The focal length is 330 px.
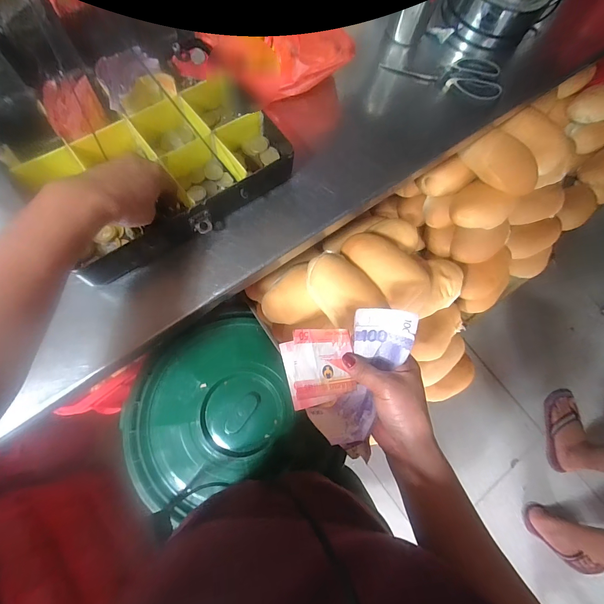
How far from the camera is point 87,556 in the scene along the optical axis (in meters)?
0.697

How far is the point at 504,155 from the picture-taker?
1.827 ft

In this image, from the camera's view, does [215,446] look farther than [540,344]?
No

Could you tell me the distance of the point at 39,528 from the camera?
2.230 ft

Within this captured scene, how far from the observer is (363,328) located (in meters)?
0.355

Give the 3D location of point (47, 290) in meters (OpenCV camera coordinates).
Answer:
(-0.190, -0.009, 0.248)

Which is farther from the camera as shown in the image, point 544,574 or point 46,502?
point 544,574

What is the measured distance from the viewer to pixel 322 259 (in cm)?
47.9

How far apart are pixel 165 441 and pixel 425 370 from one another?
0.502 metres

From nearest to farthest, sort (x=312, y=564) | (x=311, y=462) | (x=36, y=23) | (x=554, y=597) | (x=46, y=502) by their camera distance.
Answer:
(x=312, y=564)
(x=36, y=23)
(x=311, y=462)
(x=46, y=502)
(x=554, y=597)

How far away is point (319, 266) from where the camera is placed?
0.475 m

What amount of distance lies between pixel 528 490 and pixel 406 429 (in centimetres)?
112.8

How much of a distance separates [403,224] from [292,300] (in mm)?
235

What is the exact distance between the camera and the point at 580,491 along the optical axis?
3.588 feet

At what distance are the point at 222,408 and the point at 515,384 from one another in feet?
3.472

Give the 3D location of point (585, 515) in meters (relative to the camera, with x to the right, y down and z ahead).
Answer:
(0.919, 0.692, 1.082)

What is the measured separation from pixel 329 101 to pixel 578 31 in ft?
2.779

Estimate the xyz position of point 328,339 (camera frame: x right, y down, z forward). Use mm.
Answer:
(28, 38, 345)

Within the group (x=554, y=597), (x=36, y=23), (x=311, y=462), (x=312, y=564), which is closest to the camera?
(x=312, y=564)

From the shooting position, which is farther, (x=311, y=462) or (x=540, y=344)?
(x=540, y=344)

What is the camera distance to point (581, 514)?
108.0cm

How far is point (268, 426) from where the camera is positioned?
2.183ft

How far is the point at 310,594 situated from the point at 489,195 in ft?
2.076
